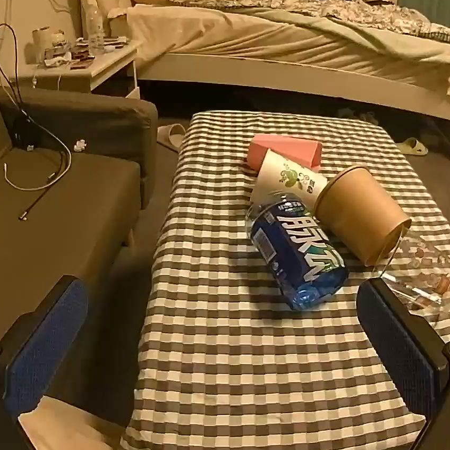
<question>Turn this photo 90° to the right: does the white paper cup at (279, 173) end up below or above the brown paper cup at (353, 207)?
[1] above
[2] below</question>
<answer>1</answer>
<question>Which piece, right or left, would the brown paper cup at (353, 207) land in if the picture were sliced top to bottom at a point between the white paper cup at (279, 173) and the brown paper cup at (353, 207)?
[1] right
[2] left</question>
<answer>1</answer>
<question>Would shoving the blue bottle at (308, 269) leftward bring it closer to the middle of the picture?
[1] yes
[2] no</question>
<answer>1</answer>
